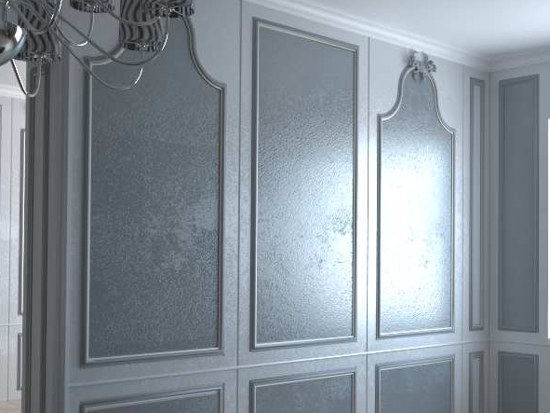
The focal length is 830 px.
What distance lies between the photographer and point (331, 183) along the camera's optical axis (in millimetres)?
4990

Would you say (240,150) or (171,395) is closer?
(171,395)

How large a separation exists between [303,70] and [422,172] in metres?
1.22

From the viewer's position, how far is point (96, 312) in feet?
12.9

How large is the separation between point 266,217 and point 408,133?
1.37 meters

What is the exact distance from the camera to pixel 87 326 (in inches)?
153

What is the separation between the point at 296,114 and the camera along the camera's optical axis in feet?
15.8

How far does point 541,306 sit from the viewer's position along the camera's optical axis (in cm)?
568

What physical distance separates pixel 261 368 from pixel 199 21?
1.89 meters

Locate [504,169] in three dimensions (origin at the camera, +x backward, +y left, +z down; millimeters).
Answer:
(-5982, -1692, -277)

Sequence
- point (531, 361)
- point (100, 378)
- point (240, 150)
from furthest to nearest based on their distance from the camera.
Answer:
1. point (531, 361)
2. point (240, 150)
3. point (100, 378)

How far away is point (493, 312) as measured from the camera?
19.6 ft

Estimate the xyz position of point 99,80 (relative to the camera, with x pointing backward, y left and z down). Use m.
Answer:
(-2.10, 0.43, -0.31)

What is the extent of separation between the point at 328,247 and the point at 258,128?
86 centimetres

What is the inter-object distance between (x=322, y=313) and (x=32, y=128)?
194cm

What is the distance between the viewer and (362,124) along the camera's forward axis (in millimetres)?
5191

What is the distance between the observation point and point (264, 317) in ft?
15.1

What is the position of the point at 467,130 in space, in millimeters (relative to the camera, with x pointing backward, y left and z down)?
(-5918, -1395, -554)

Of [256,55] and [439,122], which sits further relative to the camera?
[439,122]

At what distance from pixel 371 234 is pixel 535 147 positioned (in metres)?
1.49

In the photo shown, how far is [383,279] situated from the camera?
207 inches

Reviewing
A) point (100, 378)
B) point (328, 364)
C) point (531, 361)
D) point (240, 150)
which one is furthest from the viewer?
point (531, 361)

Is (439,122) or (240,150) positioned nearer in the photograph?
(240,150)
